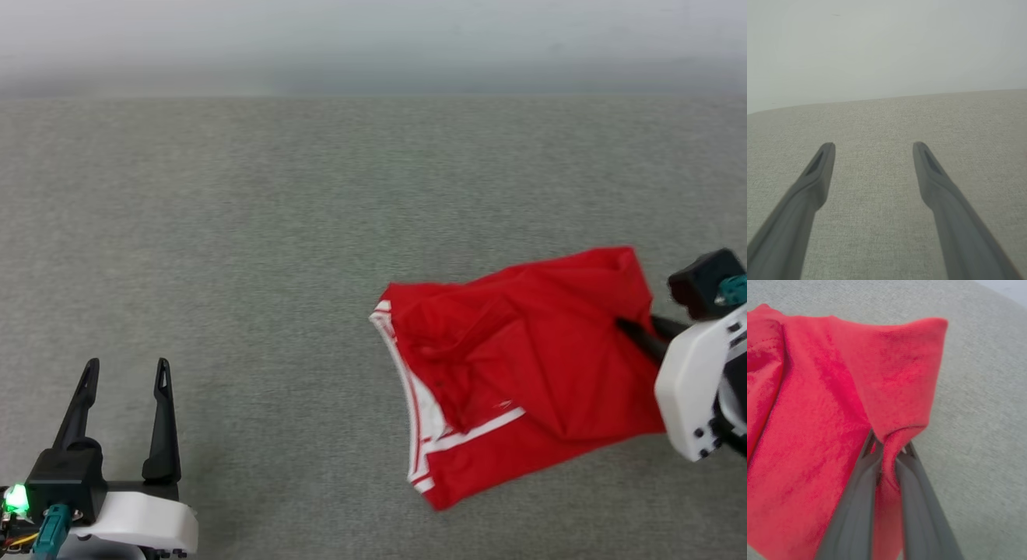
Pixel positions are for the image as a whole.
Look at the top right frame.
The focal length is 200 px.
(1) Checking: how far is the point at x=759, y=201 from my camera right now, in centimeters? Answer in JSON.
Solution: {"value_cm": 22.0}
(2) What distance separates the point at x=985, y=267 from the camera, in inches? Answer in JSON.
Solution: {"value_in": 2.1}
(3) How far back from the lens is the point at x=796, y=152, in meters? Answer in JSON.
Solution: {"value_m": 0.287}
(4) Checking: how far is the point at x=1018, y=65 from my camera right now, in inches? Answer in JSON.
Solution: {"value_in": 22.4}
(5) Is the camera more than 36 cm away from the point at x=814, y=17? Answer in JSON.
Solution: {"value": true}
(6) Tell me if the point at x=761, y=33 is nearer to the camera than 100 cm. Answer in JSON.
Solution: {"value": true}
